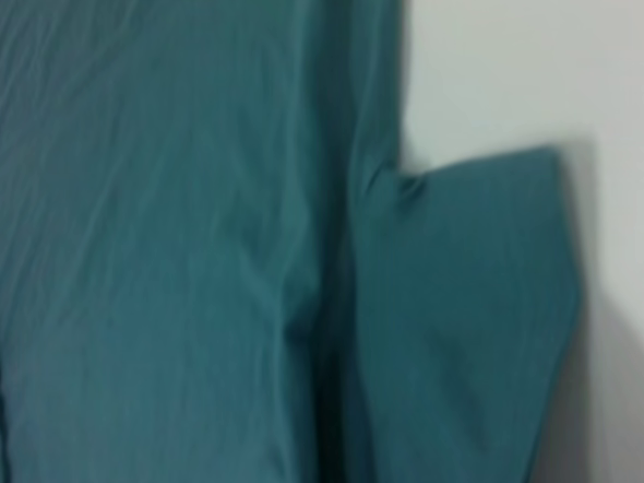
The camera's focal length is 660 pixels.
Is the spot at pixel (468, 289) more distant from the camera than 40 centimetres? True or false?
false
